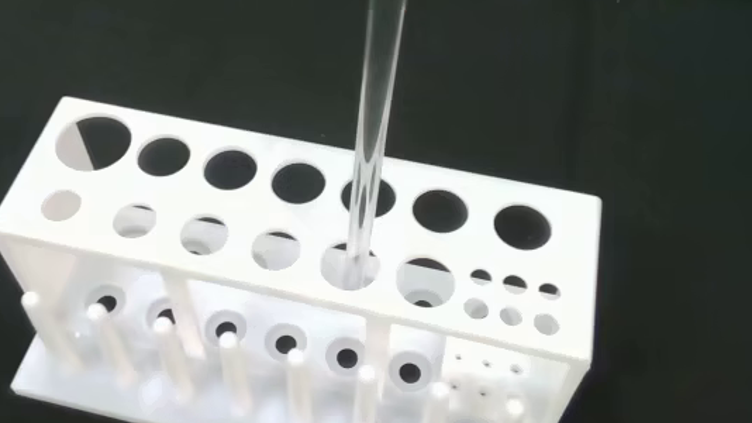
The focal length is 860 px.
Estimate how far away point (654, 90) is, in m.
0.50
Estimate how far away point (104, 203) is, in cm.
34.2
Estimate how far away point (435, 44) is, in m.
0.52
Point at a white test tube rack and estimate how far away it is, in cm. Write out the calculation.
Position in the image: (500, 323)
Endpoints: (0, 250), (589, 361)
Apparent span = √((589 - 0)² + (361 - 250)²) = 599 px
Actual span ≈ 23.0 cm
Depth = focal length · actual span / apparent span = 860 · 23.0 / 599 = 33.0 cm
